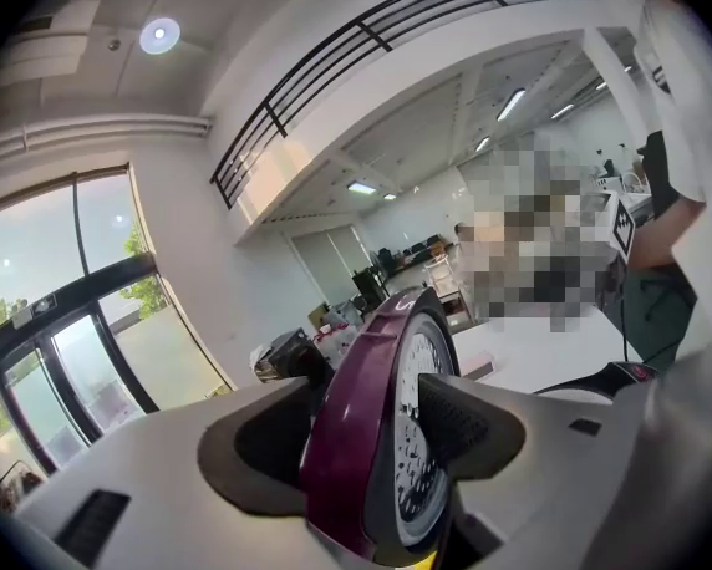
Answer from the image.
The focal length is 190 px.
Q: Estimate the camera's range to the point at (235, 254).
a: 9.40m b: 5.04m c: 2.71m
A: c
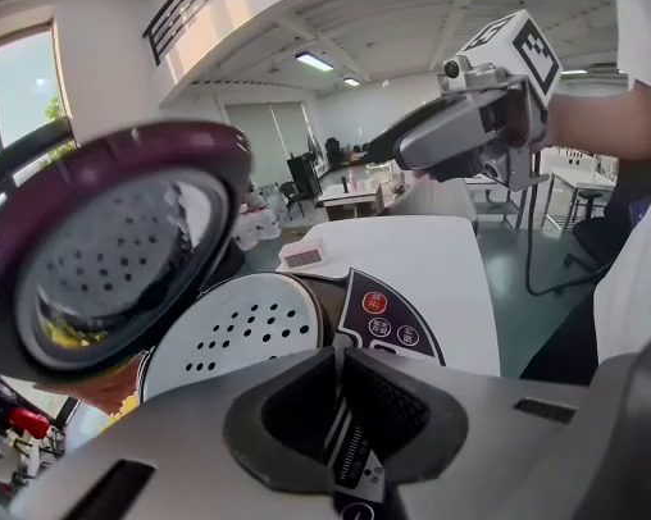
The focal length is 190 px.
Q: Estimate the camera's range to the point at (468, 159).
a: 0.20m b: 0.41m c: 0.29m d: 0.14m
A: d
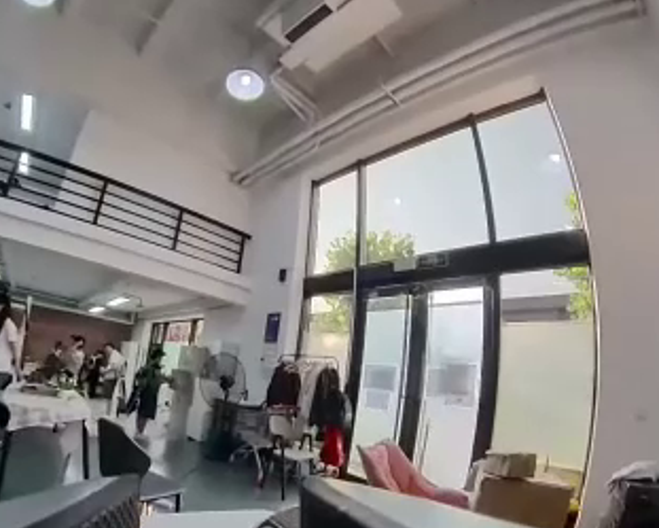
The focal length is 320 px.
Q: Estimate the camera's range to the point at (479, 399).
a: 3.04m b: 8.03m c: 4.94m
A: a
